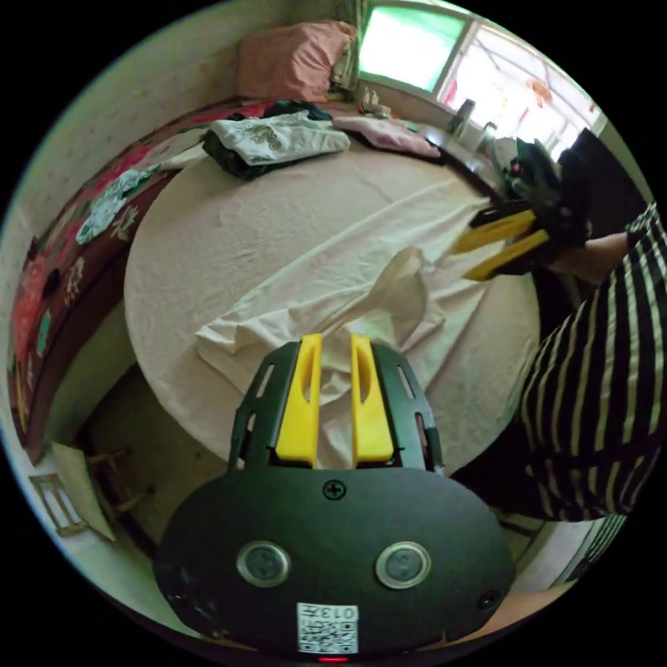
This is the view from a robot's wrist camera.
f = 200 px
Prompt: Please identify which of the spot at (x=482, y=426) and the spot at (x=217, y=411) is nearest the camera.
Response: the spot at (x=217, y=411)

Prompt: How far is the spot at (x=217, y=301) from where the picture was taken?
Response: approx. 22.0 centimetres

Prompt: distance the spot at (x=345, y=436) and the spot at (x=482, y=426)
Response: approx. 22.9 centimetres

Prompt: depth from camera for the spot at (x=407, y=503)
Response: approx. 4.0 centimetres

